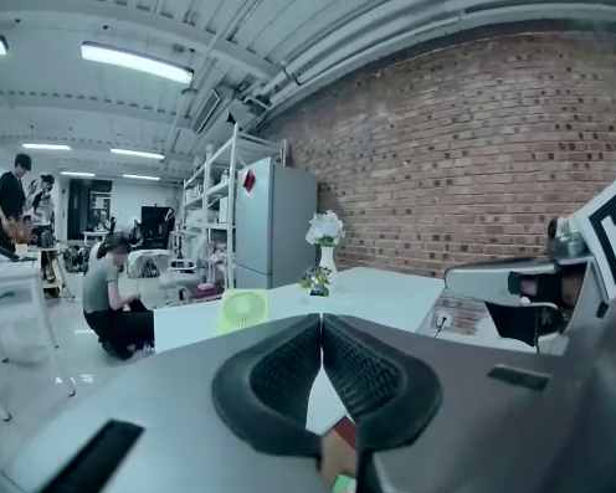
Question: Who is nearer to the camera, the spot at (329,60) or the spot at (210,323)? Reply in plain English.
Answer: The spot at (210,323) sits closer.

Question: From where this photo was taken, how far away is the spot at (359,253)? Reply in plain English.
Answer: 1.490 m from the camera.

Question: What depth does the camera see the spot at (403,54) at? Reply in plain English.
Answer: Looks like 0.938 m.

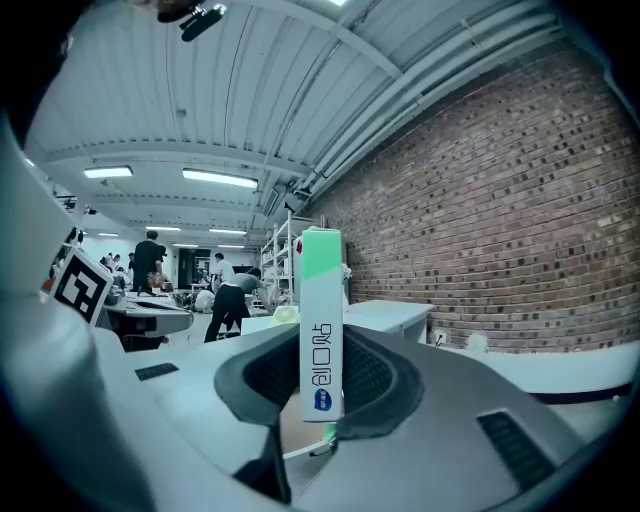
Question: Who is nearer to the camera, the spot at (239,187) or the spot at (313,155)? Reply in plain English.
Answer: The spot at (313,155) sits closer.

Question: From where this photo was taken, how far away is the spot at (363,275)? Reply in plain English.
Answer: 1.781 m from the camera.

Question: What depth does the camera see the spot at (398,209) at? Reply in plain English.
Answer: Looks like 1.389 m.

